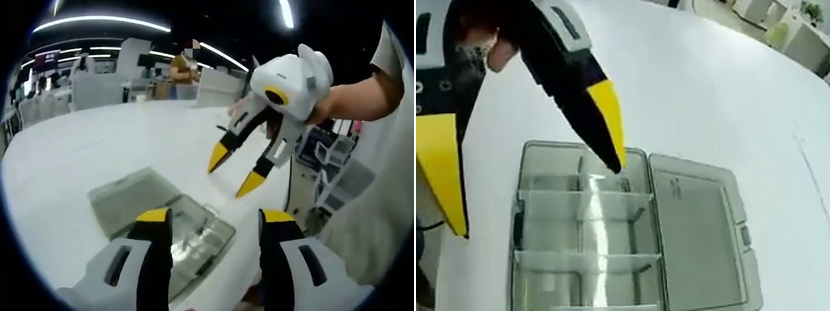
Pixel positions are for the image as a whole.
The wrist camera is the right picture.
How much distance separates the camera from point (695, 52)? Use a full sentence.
From where the picture was taken, point (695, 52) is about 55.8 centimetres away.
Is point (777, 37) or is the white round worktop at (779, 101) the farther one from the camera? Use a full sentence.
Between point (777, 37) and the white round worktop at (779, 101), the object deeper in the scene is point (777, 37).
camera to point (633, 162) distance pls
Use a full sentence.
Point (633, 162) appears at a camera distance of 27.1 centimetres.
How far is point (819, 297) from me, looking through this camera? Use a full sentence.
Point (819, 297) has a depth from the camera of 27.5 centimetres.
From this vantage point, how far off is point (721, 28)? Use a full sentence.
The camera's distance to point (721, 28) comes out to 75.4 centimetres.
